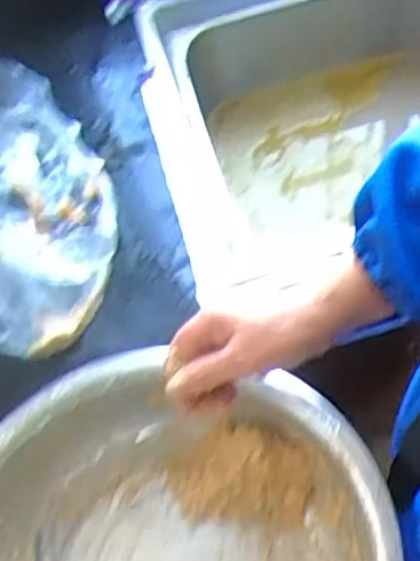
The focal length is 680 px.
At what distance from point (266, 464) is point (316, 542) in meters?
0.086

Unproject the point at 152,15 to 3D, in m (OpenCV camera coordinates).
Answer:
(-0.062, -0.310, 0.878)

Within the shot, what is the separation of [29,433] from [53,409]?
0.092 ft

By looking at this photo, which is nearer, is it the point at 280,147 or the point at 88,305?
the point at 88,305

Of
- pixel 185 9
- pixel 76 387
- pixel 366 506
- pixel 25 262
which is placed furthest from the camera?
pixel 185 9

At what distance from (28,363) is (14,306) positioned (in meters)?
0.066

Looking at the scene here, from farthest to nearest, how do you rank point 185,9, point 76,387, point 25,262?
point 185,9, point 25,262, point 76,387

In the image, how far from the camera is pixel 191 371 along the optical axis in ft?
1.525

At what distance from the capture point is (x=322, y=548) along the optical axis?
1.866 ft

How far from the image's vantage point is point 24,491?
0.590 m

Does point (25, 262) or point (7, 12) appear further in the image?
point (7, 12)

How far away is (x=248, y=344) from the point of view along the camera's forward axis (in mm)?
450

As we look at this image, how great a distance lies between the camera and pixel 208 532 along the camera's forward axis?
611 mm

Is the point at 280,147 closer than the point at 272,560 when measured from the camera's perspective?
No

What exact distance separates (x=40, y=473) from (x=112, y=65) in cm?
52.7

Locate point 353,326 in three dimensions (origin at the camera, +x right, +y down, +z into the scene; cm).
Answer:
(10.0, 3.3, 46.6)

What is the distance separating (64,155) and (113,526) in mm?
405

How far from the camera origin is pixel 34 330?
2.355 ft

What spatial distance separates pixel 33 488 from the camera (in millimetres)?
594

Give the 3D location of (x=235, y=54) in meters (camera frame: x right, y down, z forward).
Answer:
(0.039, -0.298, 0.964)

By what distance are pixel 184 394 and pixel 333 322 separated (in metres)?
0.116

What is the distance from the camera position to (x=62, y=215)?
751mm

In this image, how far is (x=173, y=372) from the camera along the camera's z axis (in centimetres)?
48.2
